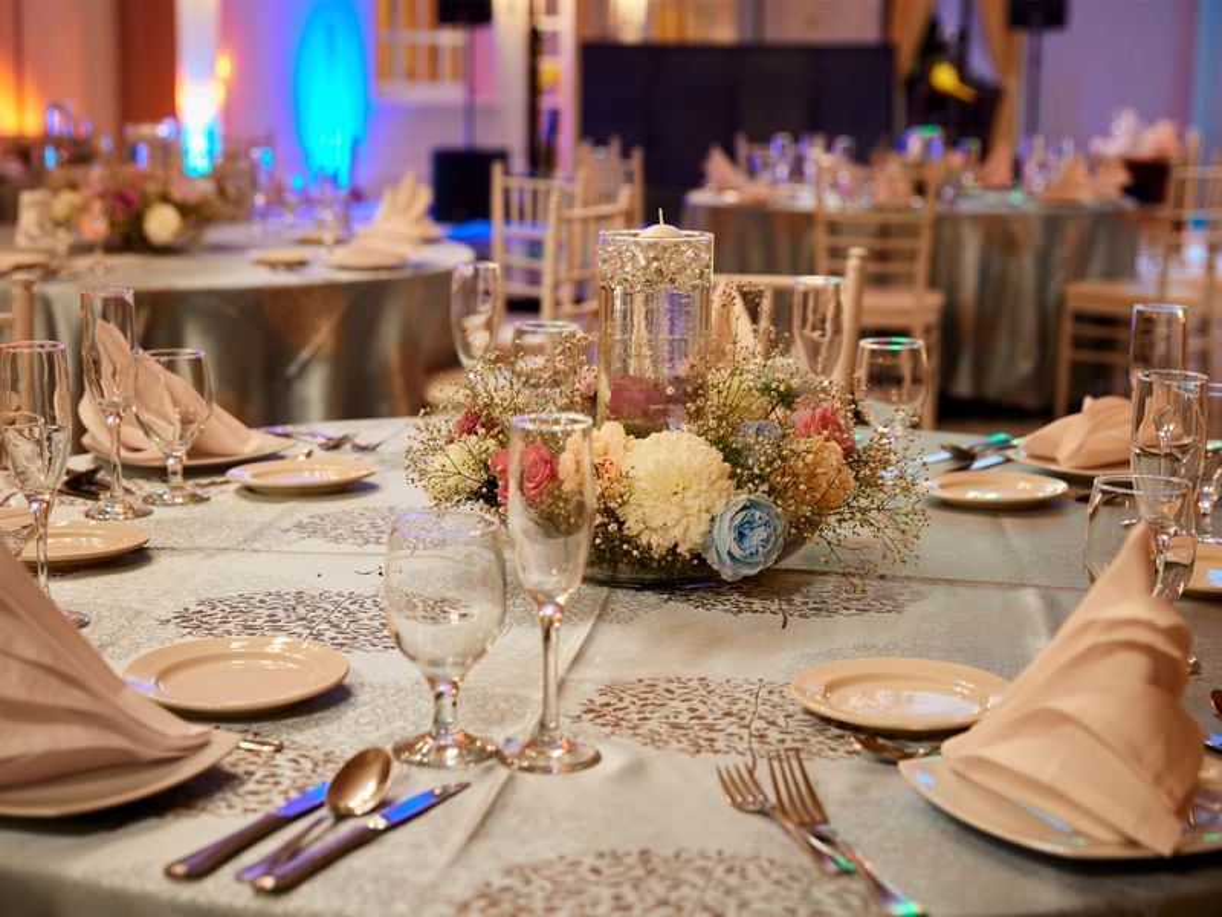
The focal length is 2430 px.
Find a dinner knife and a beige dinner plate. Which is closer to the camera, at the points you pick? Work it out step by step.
Dinner knife: pixel (355, 838), depth ≈ 140.7 cm
Beige dinner plate: pixel (235, 674), depth ≈ 167.0 cm
Compare the depths: 140.7 < 167.0
Answer: dinner knife
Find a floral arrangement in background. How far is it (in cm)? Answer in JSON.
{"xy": [686, 476], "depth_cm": 180.5}
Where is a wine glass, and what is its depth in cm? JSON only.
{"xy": [550, 560], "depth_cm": 147.8}
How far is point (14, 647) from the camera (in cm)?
148.0
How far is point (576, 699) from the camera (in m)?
1.647
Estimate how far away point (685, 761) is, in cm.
153.8
